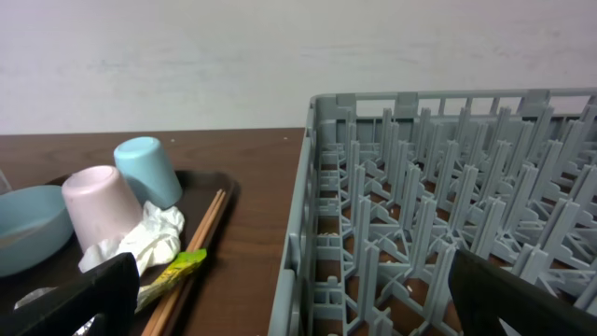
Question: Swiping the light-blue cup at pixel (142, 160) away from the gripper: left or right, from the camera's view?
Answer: left

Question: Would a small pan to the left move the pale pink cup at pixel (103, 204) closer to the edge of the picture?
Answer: no

